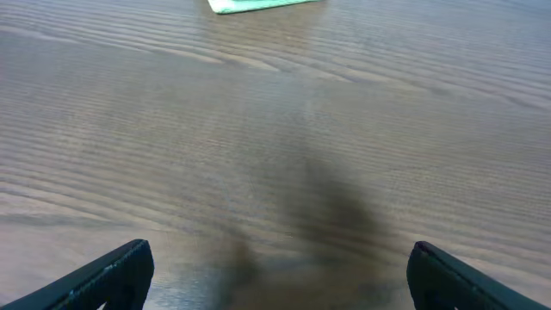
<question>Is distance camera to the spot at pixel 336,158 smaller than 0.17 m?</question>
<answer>No</answer>
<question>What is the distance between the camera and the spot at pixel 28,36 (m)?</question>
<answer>About 0.301 m</answer>
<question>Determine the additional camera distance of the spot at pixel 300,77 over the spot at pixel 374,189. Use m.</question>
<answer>About 0.067 m</answer>
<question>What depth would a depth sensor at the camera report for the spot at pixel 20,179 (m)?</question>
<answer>About 0.208 m</answer>
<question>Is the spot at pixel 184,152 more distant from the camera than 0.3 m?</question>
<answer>No</answer>
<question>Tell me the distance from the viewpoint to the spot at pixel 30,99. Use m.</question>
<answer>About 0.252 m</answer>
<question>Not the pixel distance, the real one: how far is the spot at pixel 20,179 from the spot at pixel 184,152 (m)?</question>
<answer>About 0.121 m</answer>
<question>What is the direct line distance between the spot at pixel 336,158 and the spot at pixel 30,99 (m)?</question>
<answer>About 0.279 m</answer>
